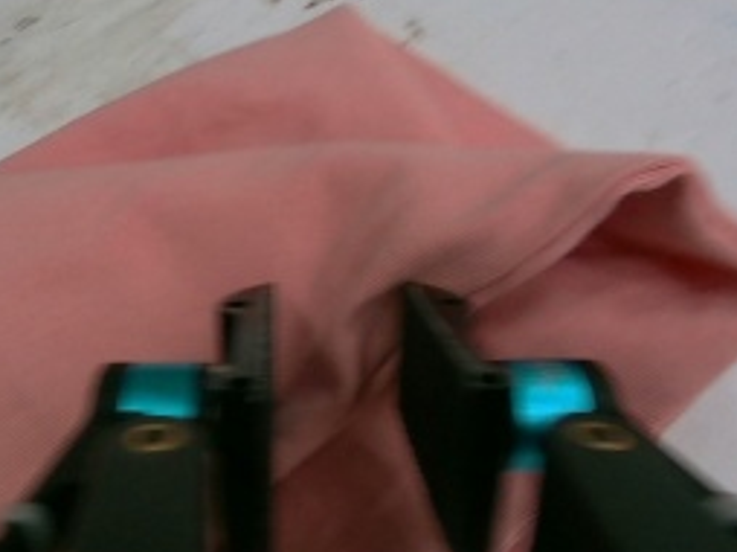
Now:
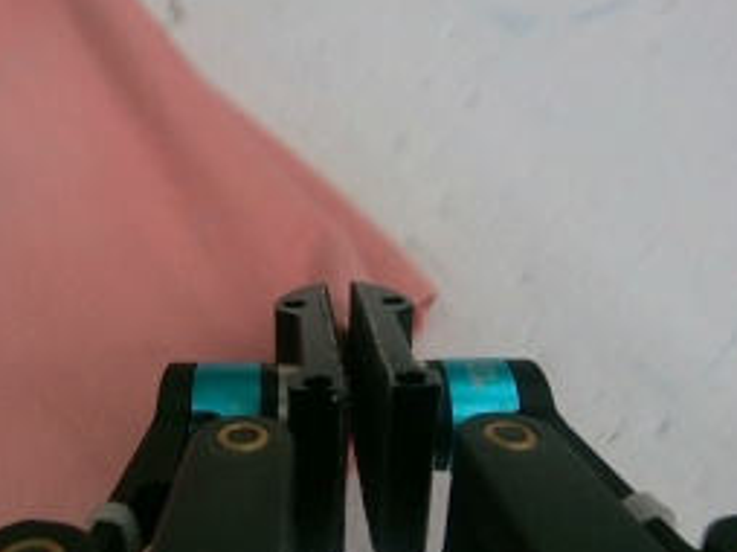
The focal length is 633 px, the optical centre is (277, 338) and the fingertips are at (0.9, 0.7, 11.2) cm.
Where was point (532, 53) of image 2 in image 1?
out of view
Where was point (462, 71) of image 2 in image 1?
[708, 69]
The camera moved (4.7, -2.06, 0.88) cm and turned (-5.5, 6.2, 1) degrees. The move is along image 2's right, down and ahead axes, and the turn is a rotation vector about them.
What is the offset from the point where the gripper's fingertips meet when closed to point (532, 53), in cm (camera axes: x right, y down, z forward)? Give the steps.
In image 1: out of view, so can't triangulate
Estimated depth ≈ 16.2 cm
Right of the camera = (x - centre x) * depth / focal length = (532 - 277) * 16.2 / 633 = 6.5 cm
Down from the camera = (y - centre y) * depth / focal length = (53 - 338) * 16.2 / 633 = -7.3 cm
Offset = (right, down, depth) - fingertips = (6.5, -7.3, 16.2) - (0.9, 0.7, 11.2) = (5.6, -8.0, 5.0) cm
If I closed now, would that point be between the fingertips? no
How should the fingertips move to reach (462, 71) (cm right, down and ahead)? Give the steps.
In image 1: (708, 69)
Lens distortion: small
With the camera's turn undone = (708, 69) rotated by (5.5, -6.2, -1) degrees = (626, 8)
Parallax in x = 626 - 462 = 164 px
Pixels from centre = 626 - 277 = 349 px
Depth = (focal length * move right - pixels from centre * move ahead) / parallax = (633 * 4.7 - 349 * 0.88) / 164 = (2975.1 - 307.12) / 164 = 2667.98 / 164 = 16.3 cm
Right of the camera = (x - centre x) * depth / focal length = (462 - 277) * 16.3 / 633 = 4.8 cm
Down from the camera = (y - centre y) * depth / focal length = (71 - 338) * 16.3 / 633 = -6.9 cm
Offset = (right, down, depth) - fingertips = (4.8, -6.9, 16.3) - (0.9, 0.7, 11.2) = (3.9, -7.6, 5.1) cm
If I closed now, would that point be between the fingertips? no
